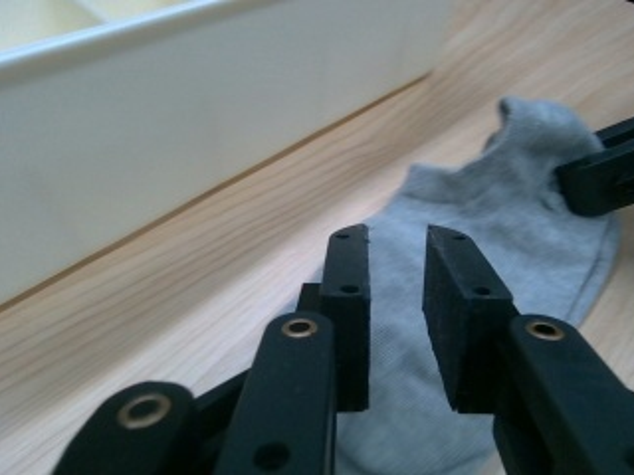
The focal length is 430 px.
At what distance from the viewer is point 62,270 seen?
15.5 centimetres

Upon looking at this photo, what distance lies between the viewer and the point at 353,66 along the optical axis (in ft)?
0.646

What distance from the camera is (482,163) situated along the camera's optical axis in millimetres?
165

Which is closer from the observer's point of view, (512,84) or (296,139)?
(296,139)

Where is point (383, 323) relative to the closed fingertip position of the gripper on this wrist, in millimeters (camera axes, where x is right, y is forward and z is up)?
(0, 20, -20)

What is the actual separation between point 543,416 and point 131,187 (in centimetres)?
14.2

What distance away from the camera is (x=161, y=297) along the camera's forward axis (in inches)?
6.07

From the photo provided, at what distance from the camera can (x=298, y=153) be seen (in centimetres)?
20.7

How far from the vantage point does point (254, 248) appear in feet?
0.556

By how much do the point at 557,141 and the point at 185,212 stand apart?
150mm

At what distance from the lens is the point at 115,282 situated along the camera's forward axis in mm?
158

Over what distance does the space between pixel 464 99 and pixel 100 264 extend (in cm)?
20.5

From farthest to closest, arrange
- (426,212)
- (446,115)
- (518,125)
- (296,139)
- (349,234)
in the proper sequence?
(446,115)
(296,139)
(426,212)
(518,125)
(349,234)

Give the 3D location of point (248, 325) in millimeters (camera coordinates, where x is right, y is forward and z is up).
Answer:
(-23, 148, -30)

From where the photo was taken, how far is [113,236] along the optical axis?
6.34 inches

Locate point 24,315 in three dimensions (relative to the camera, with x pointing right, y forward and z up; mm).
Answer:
(-96, 149, -26)

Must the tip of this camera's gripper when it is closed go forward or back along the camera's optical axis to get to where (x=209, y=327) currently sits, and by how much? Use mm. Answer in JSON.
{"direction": "forward", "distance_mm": 36}

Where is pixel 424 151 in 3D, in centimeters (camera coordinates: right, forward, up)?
(5.4, 21.1, 4.3)

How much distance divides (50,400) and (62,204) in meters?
0.058

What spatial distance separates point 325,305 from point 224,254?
0.100m

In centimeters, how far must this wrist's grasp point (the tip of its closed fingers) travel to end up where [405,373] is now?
3.1

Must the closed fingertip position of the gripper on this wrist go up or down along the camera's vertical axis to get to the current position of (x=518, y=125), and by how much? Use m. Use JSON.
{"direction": "up", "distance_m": 0.048}

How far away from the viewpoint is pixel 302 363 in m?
0.062

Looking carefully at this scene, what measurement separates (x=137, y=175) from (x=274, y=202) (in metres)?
0.055

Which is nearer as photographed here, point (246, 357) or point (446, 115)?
point (246, 357)

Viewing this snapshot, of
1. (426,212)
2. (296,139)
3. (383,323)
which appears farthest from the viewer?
(296,139)

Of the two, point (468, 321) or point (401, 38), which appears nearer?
point (468, 321)
